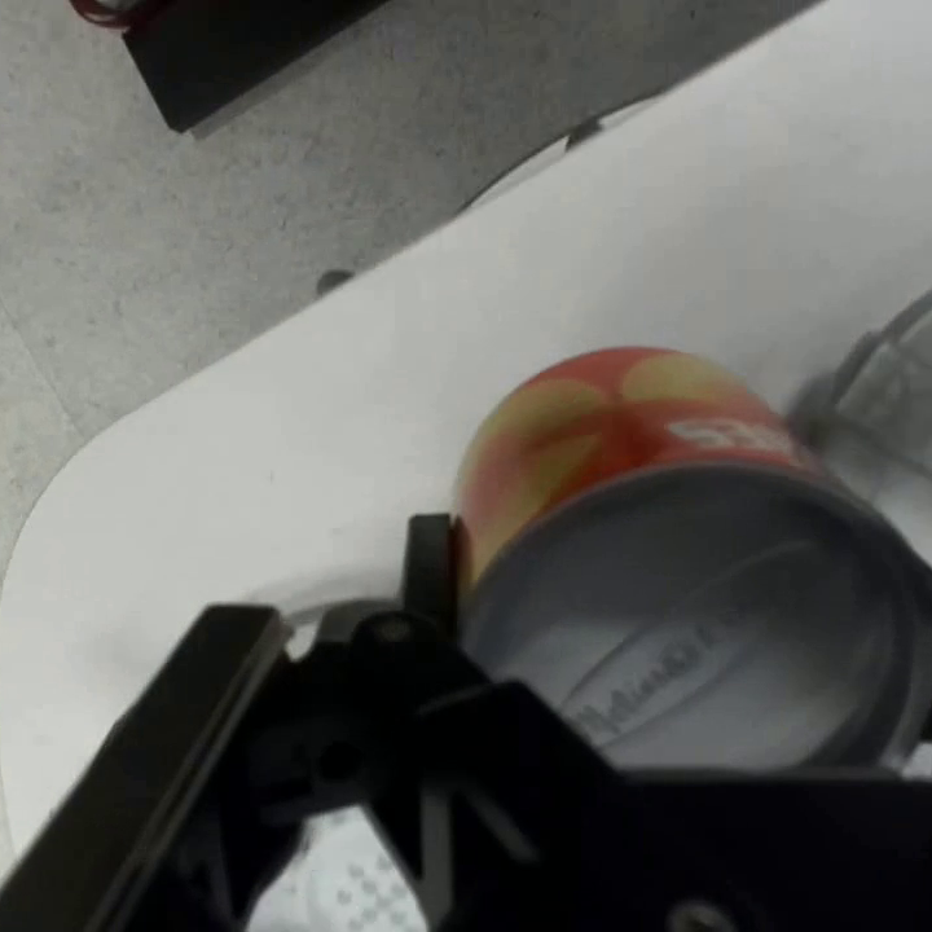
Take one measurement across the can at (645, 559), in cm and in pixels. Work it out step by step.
True size ≈ 6.4 cm
Opposite edges: (457, 559), (913, 559)
Size in the image = 913 - 457 = 456 px
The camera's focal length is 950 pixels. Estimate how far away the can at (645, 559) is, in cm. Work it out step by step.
Distance = focal length × true size / size in the image = 950 × 6.4 / 456 = 13.3 cm
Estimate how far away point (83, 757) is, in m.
0.24
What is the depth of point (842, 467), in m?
0.19
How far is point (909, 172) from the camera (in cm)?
18.4
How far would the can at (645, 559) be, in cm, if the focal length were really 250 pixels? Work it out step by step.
Distance = focal length × true size / size in the image = 250 × 6.4 / 456 = 3.5 cm
